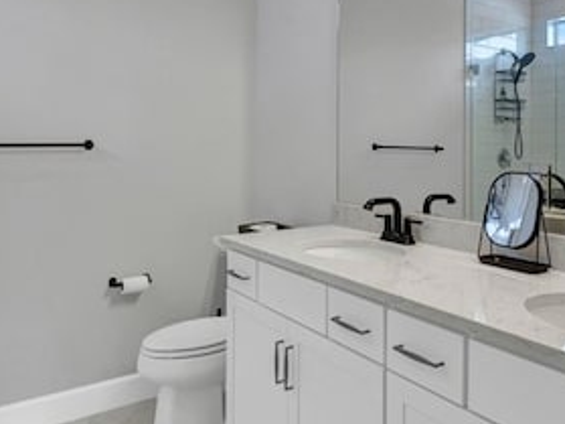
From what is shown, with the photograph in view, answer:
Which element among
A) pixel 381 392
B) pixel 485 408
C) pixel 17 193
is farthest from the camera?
pixel 17 193

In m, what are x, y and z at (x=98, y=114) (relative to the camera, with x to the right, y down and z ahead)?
(-0.81, -0.45, 2.42)

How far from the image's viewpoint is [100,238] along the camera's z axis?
2497 mm

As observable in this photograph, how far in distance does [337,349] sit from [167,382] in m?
1.03

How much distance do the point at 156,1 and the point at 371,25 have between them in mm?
1075

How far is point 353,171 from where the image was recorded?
218cm

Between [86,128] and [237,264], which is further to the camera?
[86,128]

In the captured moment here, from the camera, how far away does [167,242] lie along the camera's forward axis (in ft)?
8.68

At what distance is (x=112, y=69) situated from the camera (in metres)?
2.43

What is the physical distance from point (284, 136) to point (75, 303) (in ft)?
3.89

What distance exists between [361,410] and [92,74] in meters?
1.83

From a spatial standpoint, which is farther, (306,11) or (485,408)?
(306,11)

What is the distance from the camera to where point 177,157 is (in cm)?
263

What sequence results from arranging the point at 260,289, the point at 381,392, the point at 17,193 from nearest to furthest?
the point at 381,392 → the point at 260,289 → the point at 17,193

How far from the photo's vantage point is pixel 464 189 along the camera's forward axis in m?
1.72

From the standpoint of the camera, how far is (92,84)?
2397 millimetres

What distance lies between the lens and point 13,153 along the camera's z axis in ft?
7.51

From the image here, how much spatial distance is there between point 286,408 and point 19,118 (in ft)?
5.24

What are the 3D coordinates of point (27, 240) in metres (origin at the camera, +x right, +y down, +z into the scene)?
(-1.05, 0.10, 2.36)

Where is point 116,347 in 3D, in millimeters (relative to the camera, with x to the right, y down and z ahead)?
(-738, 594, 2596)

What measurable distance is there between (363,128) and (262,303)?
2.69 feet

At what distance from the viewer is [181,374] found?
7.24 feet

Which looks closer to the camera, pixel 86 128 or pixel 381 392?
pixel 381 392
